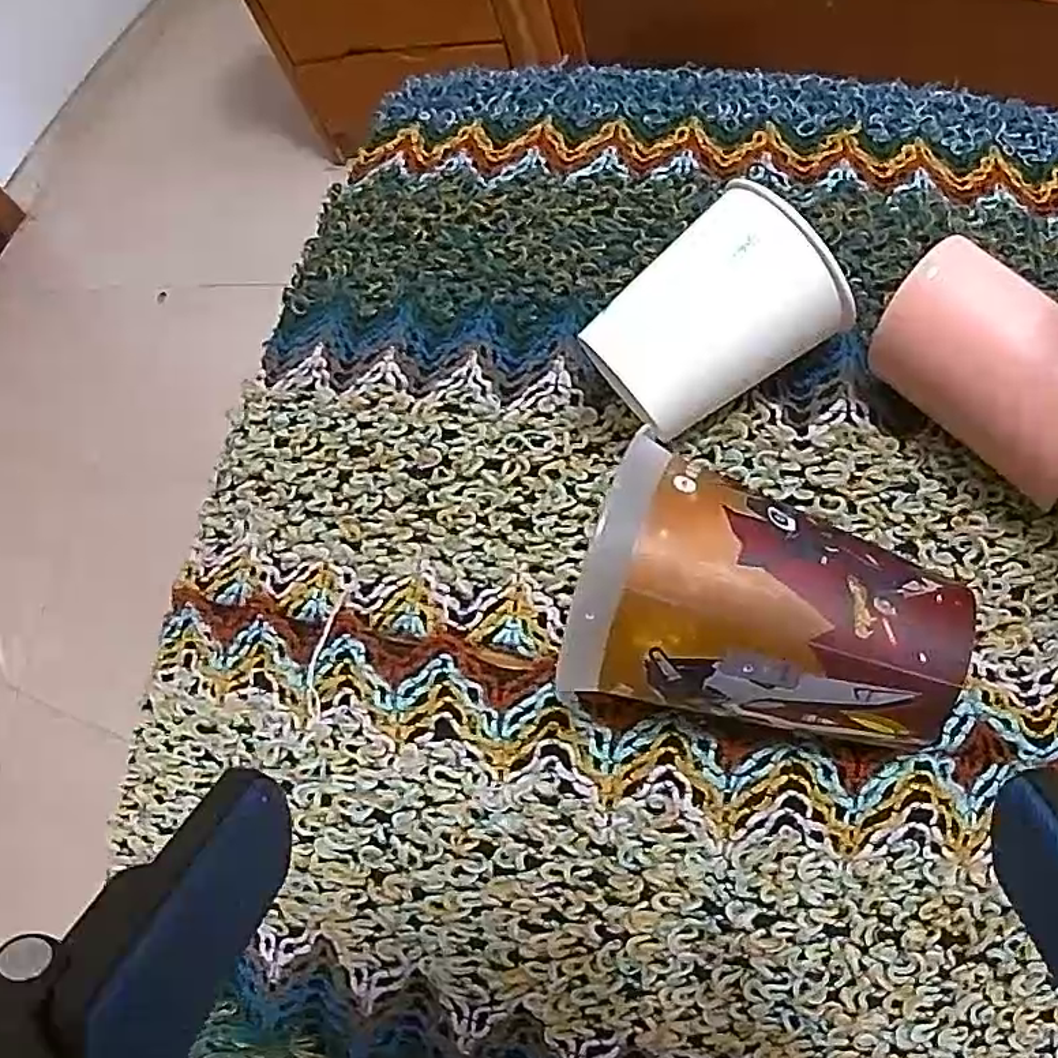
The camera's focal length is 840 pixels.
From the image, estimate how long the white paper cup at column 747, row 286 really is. 8.9 centimeters
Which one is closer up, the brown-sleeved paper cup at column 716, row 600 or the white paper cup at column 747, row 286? The brown-sleeved paper cup
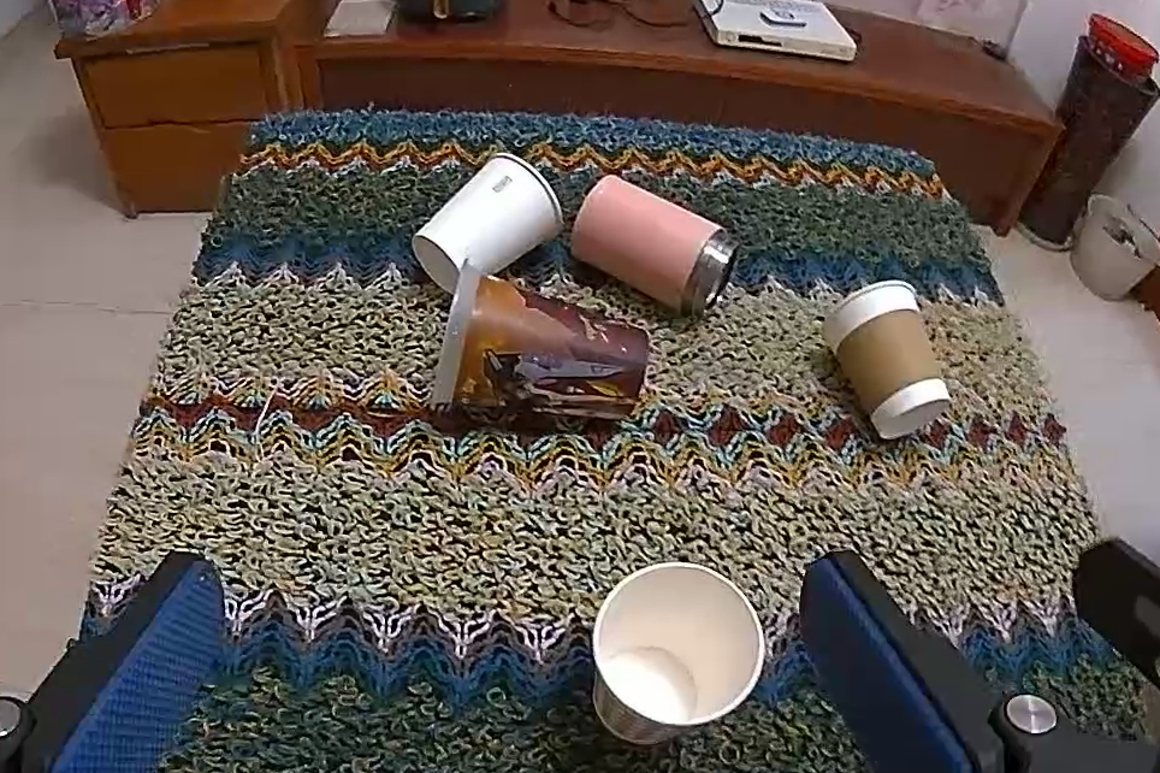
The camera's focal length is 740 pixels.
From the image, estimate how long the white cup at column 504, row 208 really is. 10.0 centimeters
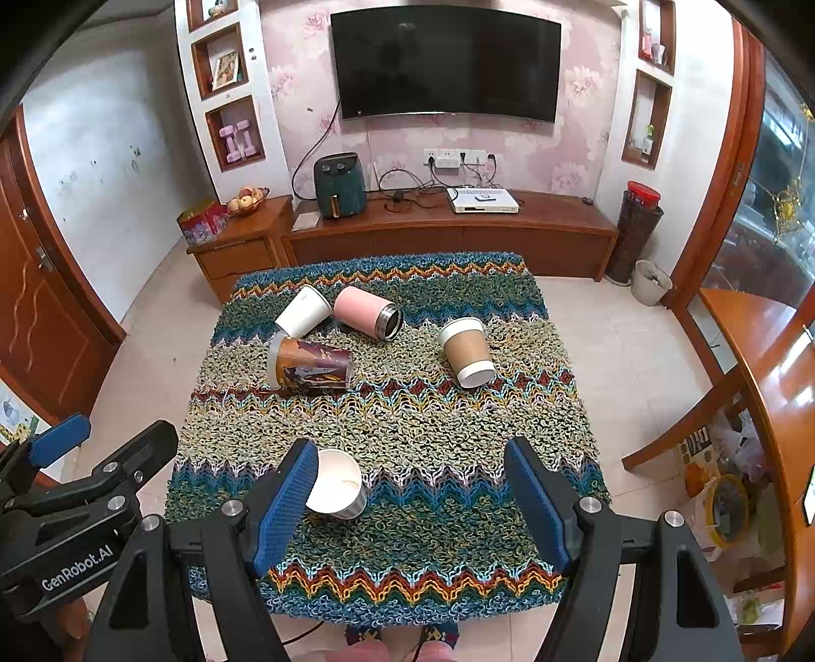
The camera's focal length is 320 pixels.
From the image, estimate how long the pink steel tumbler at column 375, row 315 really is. 11.7 centimeters
